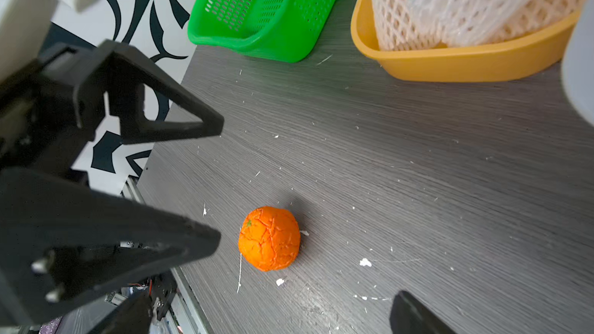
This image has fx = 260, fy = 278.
I'm about to grab the orange located at x=271, y=233. How wide is it? Report lengths in centimetres. 6.4 cm.
The yellow tray is how far from the camera? Report lengths in centimetres. 17.2 cm.
